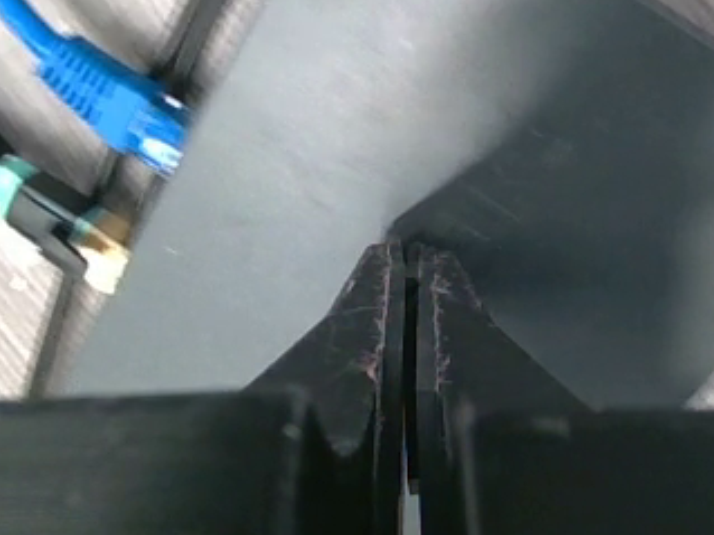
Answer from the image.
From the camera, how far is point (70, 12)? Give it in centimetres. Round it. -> Estimated at 18cm.
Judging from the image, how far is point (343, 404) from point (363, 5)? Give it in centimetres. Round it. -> Approximately 8cm.
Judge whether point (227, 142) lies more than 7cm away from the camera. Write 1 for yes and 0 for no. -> 1
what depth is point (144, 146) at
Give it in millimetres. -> Approximately 167mm.
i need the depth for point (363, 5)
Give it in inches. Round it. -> Its depth is about 5in.
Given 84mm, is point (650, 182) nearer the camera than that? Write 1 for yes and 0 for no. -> 0
